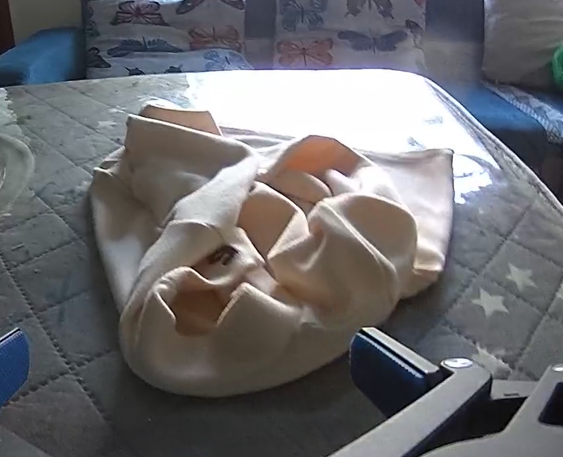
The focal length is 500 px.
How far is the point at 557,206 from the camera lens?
381mm

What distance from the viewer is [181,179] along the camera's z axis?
0.33m

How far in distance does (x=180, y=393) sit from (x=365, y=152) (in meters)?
0.28

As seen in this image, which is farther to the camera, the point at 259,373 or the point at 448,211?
the point at 448,211

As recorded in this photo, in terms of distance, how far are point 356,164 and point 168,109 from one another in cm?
16.5

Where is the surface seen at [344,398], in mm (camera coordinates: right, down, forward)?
(31, 79, 223)

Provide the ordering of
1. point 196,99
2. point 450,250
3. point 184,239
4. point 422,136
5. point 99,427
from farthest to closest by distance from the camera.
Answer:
point 196,99, point 422,136, point 450,250, point 184,239, point 99,427

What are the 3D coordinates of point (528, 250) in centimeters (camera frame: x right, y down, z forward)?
(17.8, 1.7, 32.6)

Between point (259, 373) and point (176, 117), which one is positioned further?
point (176, 117)

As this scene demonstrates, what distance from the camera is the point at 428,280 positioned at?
0.928ft

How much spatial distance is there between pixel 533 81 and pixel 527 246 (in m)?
1.79

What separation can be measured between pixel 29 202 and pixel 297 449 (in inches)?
11.26

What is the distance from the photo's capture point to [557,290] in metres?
0.29

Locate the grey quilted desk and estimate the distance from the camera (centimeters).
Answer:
(523, 284), 29.5 centimeters

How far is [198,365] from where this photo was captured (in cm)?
21.5

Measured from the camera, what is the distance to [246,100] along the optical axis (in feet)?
1.85

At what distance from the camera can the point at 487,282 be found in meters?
0.30

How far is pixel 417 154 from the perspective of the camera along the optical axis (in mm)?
417

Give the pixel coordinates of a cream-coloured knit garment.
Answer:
(270, 251)
